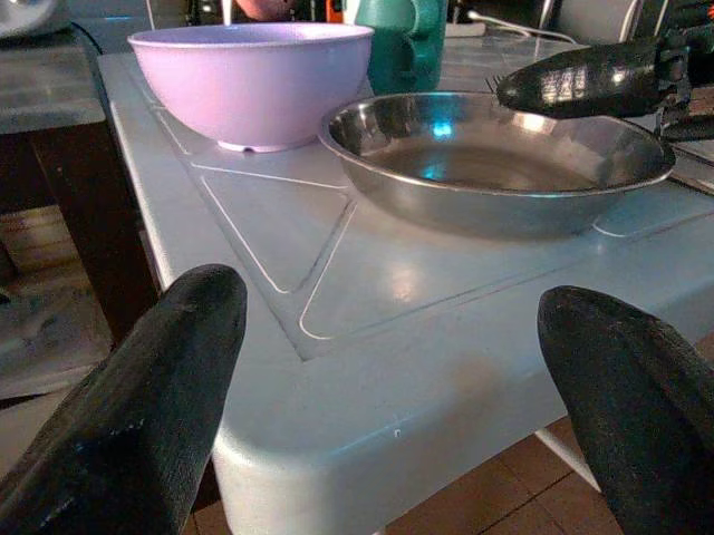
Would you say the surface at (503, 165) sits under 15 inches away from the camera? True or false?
True
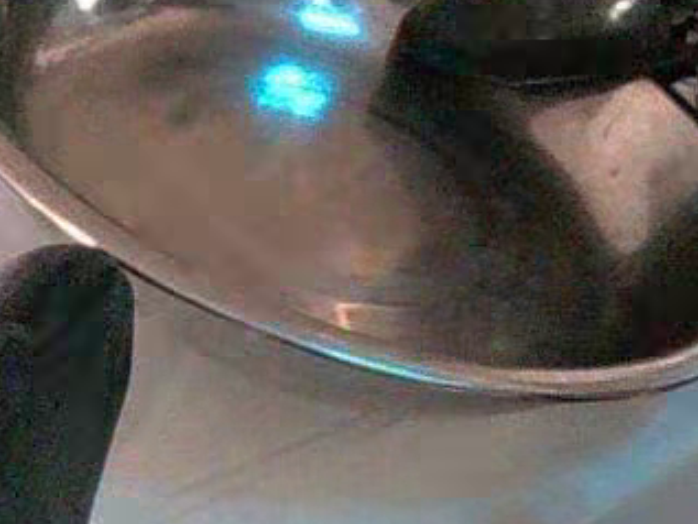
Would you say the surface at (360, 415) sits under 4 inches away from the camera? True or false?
False
